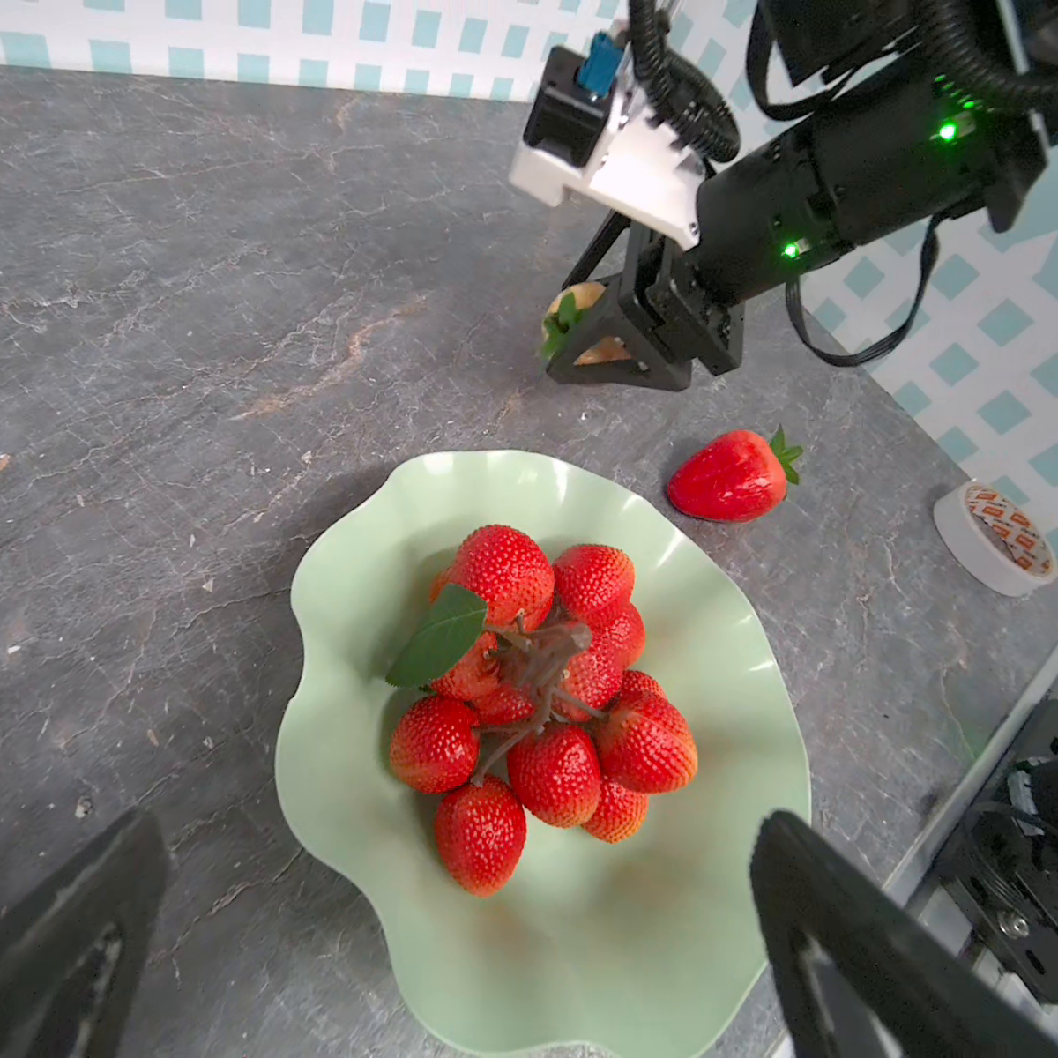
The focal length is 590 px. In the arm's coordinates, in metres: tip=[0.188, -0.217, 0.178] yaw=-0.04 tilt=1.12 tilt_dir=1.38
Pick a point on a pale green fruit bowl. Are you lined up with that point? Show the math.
Pale green fruit bowl: at (612, 953)
Where the gripper would land if lowered straight down: (310, 924)
Offset right in the image ≈ 0.108 m
Offset up in the image ≈ -0.010 m
Image right, in the arm's axes = (cos(yaw), sin(yaw)) = (cos(-0.04), sin(-0.04)) = (0.999, -0.040)
Image up, in the arm's axes = (-sin(yaw), cos(yaw)) = (0.040, 0.999)
Move = offset right × image right + offset up × image up = 0.108 × (0.999, -0.040) + (-0.010) × (0.040, 0.999) = (0.107, -0.014) m
Target = tip + move = (0.188, -0.217) + (0.107, -0.014) = (0.295, -0.231) m
Length of the move = √(0.107² + (-0.014)²) = 0.108 m
Lined up (within 0.02 m)? 0.108 ≥ 0.02, so no
